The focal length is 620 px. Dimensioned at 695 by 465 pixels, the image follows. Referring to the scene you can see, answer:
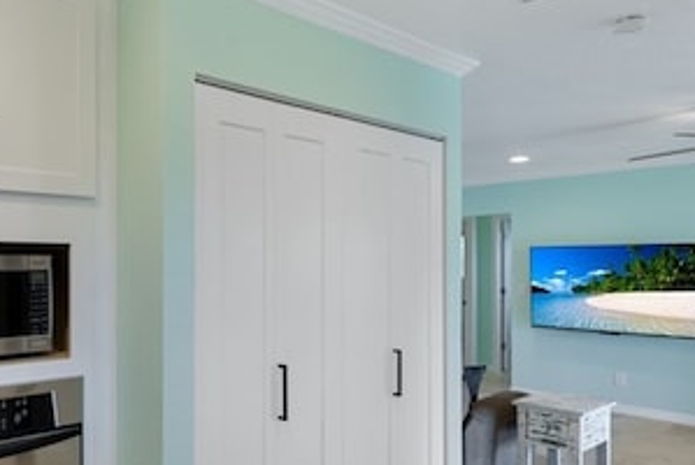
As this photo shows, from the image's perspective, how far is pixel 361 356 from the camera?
2.70m

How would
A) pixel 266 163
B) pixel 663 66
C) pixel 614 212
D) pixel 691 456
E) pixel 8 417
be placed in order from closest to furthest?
1. pixel 8 417
2. pixel 266 163
3. pixel 663 66
4. pixel 691 456
5. pixel 614 212

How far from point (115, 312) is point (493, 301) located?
6.51 m

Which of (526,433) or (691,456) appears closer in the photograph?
(526,433)

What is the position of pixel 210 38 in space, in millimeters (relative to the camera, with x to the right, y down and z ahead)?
(-481, -661, 2115)

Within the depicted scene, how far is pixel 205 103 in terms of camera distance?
6.93 feet

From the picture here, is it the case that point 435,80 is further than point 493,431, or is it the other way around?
point 493,431

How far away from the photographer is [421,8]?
2.63 m

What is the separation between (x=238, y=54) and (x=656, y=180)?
548 cm

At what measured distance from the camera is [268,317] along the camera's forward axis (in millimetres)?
2307

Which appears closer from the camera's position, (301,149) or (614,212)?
(301,149)

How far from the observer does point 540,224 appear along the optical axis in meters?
7.34

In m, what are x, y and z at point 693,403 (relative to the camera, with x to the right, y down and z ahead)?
(3.06, 1.59, 6.36)

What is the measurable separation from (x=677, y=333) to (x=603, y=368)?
79 centimetres

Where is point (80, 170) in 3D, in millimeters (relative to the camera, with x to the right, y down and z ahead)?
(-934, -216, 2043)

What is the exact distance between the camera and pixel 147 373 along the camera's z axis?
197cm

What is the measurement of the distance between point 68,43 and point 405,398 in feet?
6.80

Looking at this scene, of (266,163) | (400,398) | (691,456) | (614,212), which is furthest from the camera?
(614,212)

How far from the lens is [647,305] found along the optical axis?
6536 mm

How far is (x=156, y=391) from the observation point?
1931 millimetres

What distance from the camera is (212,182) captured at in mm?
2126

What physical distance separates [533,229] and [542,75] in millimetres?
3925

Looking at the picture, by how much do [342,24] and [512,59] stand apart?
1106mm
